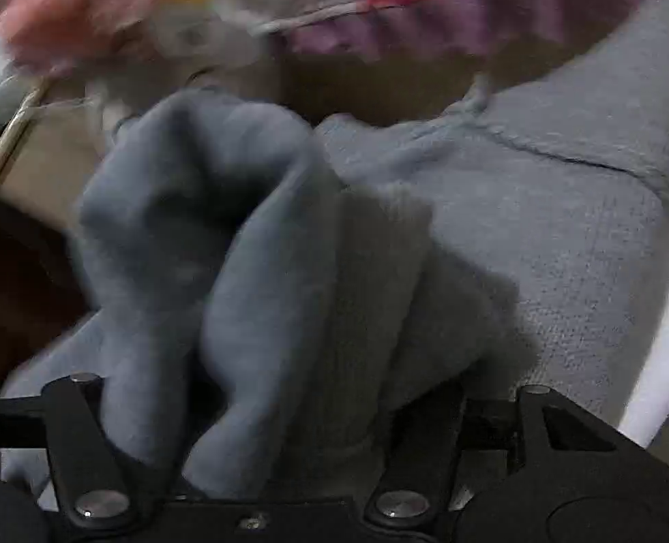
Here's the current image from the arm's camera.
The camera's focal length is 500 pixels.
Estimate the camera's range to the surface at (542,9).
roughly 0.255 m
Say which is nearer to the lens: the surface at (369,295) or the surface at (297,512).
the surface at (297,512)
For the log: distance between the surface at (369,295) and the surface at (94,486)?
roughly 0.051 m
